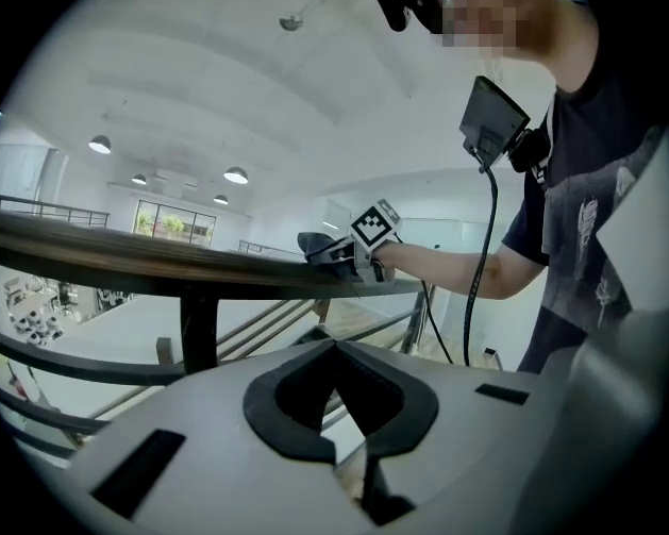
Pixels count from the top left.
What's the z-distance of the spot at x=319, y=131 from the camera? No need to be exact. Answer: Depth: 2.6 m.
I need to know which is nearer the camera, the spot at x=346, y=115 or the spot at x=422, y=186. Answer: The spot at x=346, y=115, it seems.
hey which is further back, the spot at x=263, y=172 or the spot at x=442, y=217 Answer: I think the spot at x=263, y=172.
Where along the depth axis is the spot at x=305, y=135, counting from the camera? No need to be exact. Answer: It's 2.7 m away.
Guess how far the spot at x=222, y=154 is from the lens. No need to be exact. Answer: Approximately 3.1 m.
How far would I have to move to get from the spot at x=319, y=131 to the spot at x=442, y=217 in a straight line? No need to be exact. Answer: Somewhere around 3.1 m.
The spot at x=305, y=135 is how far from the spot at x=346, y=115? No need to be exact. Answer: Somewhere around 1.0 m.
